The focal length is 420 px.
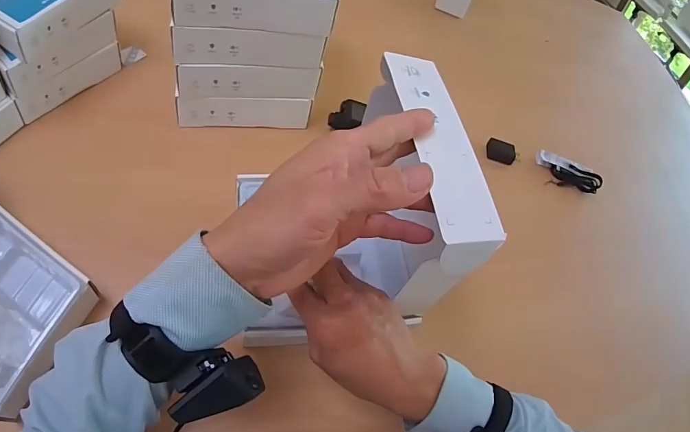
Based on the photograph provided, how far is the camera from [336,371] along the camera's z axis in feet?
1.023

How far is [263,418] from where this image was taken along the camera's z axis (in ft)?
1.206

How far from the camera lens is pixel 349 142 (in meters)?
0.242

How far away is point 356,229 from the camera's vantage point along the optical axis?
0.943 ft

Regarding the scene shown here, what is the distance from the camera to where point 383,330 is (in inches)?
12.55

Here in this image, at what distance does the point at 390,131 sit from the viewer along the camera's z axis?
0.262m

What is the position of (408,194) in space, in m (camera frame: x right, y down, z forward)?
(0.032, -0.010, 0.214)

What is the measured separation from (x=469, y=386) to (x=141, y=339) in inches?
10.01

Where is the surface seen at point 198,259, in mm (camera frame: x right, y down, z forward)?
(-81, 25, 224)

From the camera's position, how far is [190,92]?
1.546 feet

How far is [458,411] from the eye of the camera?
0.313 meters

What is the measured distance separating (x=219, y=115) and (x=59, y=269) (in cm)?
27.6

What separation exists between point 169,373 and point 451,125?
262mm

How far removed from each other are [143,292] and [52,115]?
1.397ft

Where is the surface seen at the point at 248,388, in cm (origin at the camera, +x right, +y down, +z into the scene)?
(-5.7, 11.0, 24.7)

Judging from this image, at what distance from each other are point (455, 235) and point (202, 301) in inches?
6.08

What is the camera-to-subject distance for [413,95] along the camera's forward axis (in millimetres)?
310

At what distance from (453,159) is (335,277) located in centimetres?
12.4
